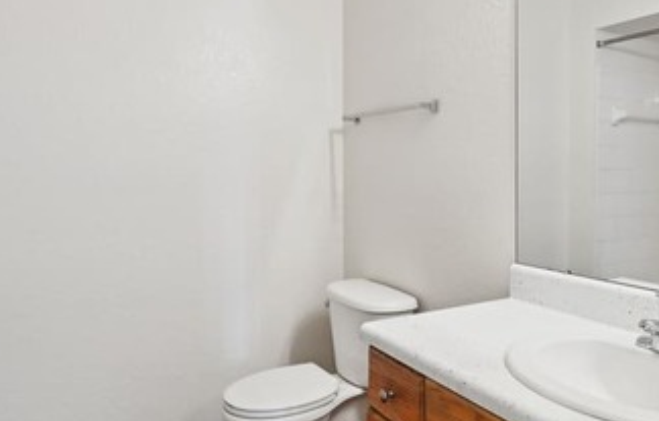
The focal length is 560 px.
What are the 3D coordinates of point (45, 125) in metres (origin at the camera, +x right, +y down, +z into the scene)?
(-1.00, -0.32, 2.12)

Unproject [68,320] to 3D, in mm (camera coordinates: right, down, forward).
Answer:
(-936, 391, 2205)

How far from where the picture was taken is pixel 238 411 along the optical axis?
192 centimetres

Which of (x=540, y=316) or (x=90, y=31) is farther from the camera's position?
(x=90, y=31)

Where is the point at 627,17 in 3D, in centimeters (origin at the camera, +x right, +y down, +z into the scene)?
(78, -51, 134)

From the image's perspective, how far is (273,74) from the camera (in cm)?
246

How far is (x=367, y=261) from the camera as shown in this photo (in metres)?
2.48

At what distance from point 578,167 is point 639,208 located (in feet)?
0.71

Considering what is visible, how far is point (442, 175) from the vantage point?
1.99m

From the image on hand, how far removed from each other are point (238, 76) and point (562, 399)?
189cm

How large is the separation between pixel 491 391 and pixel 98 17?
1.93m

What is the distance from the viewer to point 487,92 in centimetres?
176

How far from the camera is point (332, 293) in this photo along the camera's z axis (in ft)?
7.56

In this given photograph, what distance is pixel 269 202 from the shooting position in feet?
8.18

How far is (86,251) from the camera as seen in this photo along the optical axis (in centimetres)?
221

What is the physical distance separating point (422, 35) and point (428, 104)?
0.28m

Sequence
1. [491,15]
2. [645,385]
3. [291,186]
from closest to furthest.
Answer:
[645,385] < [491,15] < [291,186]

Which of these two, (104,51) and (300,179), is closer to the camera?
(104,51)

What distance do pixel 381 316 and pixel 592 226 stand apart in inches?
34.8

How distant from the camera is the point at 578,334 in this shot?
130cm

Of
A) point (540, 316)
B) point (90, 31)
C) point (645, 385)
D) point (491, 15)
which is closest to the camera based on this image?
point (645, 385)

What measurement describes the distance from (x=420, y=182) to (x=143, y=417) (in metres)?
1.42

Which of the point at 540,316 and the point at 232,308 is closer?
the point at 540,316
